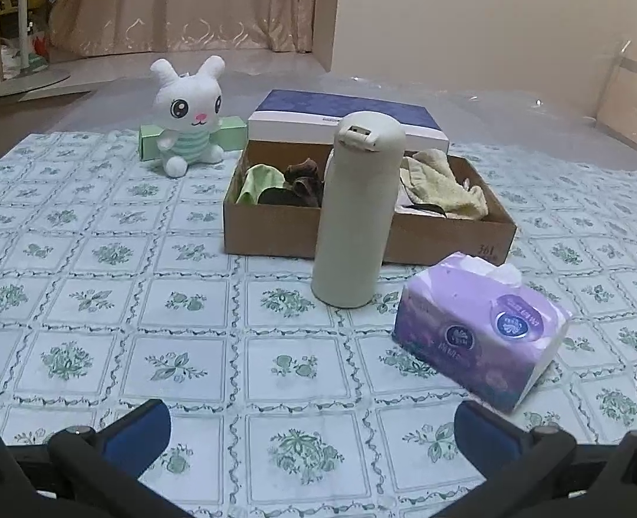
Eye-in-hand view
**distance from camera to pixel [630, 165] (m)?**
1.084m.

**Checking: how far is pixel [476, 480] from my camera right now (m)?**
That's 0.275m.

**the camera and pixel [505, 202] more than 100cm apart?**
No.

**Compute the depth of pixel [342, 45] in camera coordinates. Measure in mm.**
Close to 1434mm.

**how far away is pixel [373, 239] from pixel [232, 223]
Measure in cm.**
Estimated: 16.1cm.

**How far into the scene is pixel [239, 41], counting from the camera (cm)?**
Maybe 203.5cm.

